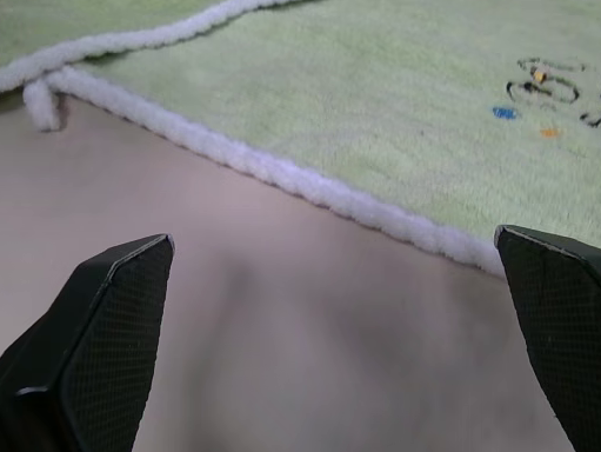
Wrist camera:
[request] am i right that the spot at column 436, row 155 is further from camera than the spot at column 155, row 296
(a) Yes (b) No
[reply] a
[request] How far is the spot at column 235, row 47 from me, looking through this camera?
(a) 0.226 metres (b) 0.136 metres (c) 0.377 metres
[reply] a
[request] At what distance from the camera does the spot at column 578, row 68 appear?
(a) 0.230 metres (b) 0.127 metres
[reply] a
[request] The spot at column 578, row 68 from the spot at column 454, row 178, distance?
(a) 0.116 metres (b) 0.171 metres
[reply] a
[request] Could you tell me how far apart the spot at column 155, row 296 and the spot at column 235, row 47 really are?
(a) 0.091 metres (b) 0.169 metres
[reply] b
